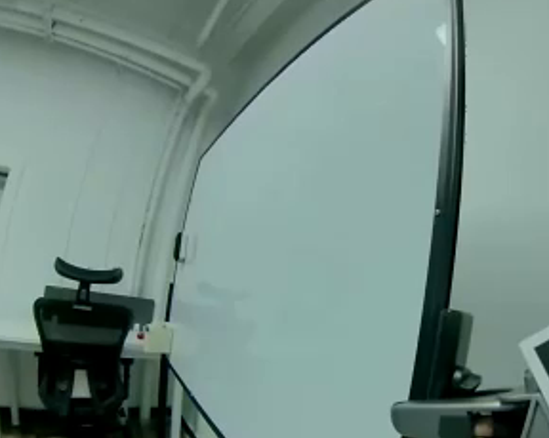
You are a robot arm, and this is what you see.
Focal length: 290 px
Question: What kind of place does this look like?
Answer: An office or workspace

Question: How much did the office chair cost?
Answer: I can't tell the chair's price from the photo.

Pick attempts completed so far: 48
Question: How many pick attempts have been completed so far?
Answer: 48 pick attempts have been completed so far.

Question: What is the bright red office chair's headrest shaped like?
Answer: The office chair is black, not red, and its headrest is wide and curved.

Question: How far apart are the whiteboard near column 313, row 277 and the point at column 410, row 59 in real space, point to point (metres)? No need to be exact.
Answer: 0.32 meters

